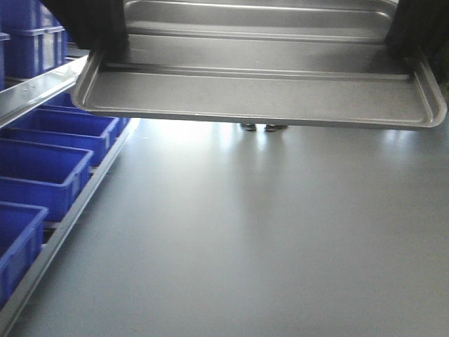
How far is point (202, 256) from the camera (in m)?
1.504
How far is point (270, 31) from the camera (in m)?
0.283
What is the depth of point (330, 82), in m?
0.246
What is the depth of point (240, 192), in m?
2.043
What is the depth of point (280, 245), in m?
1.548
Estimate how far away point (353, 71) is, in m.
0.252
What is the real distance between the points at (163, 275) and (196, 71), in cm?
127.9
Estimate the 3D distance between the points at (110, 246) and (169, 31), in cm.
147.5
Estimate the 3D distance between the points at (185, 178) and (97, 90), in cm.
197.3
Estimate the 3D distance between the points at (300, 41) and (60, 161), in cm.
158.4
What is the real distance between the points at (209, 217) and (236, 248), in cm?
31.4
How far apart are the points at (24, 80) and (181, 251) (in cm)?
90.6
